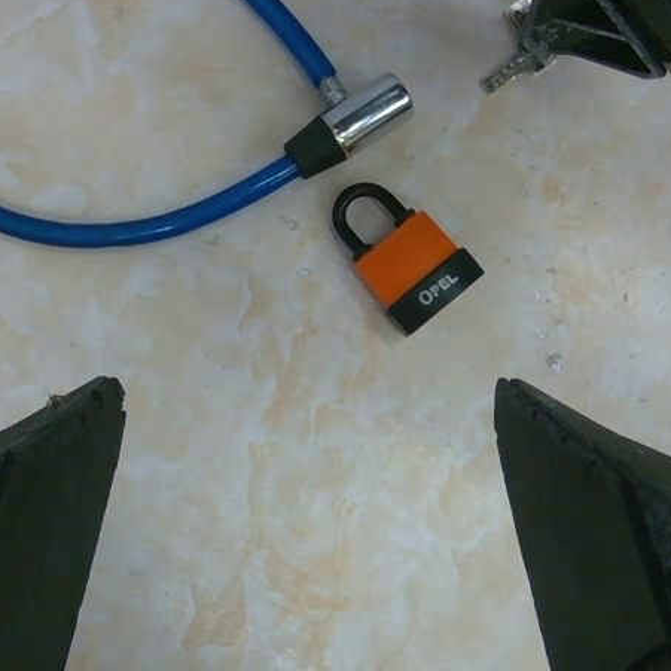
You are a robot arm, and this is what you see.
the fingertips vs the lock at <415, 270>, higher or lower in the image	lower
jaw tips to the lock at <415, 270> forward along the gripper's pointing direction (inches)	4.8
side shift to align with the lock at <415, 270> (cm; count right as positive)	4.9
